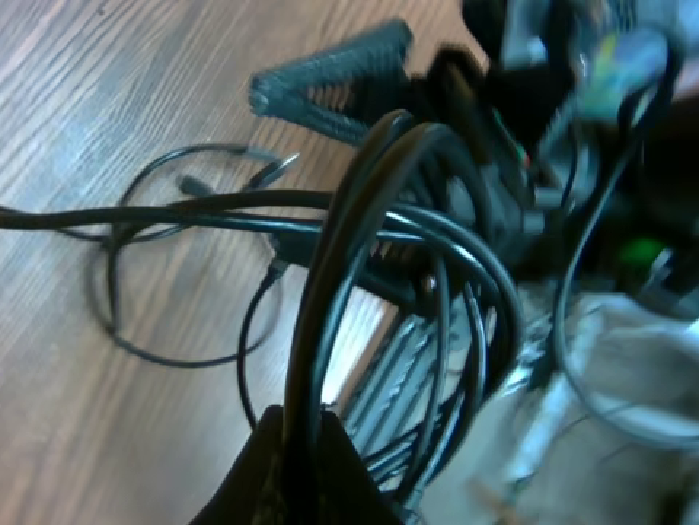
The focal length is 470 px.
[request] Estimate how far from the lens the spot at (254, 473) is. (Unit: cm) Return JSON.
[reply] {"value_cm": 6.5}
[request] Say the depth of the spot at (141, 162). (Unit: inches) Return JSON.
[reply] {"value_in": 13.8}
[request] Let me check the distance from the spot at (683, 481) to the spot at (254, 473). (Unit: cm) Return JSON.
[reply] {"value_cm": 255.7}
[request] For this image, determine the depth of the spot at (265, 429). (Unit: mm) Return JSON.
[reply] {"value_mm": 79}
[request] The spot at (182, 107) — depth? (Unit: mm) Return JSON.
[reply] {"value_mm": 361}
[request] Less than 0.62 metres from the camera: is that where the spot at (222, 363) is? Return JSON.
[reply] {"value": true}
